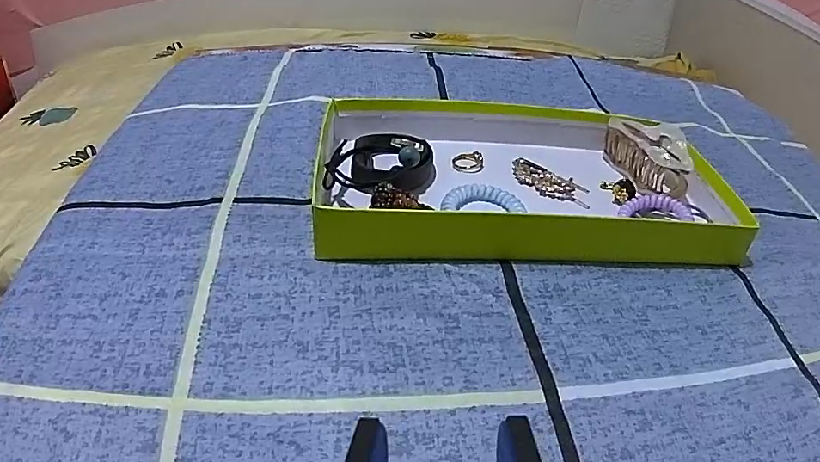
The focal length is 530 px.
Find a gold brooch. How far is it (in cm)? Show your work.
Position in the image: (544, 176)
Endpoints: (512, 167), (579, 198)
Size in pixels = √((579 − 512)² + (198 − 167)²) = 74 px
Actual size ≈ 5.2 cm
Depth = focal length × actual size ÷ size in pixels = 530 × 5.2 ÷ 74 = 37.2 cm
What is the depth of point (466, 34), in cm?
141.4
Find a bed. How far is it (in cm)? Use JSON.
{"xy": [360, 325], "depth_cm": 24.6}
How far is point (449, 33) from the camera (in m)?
1.409
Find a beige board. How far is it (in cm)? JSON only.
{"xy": [791, 83], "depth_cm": 94.4}
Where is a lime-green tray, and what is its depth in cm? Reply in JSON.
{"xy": [533, 239], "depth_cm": 28.1}
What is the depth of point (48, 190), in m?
0.744
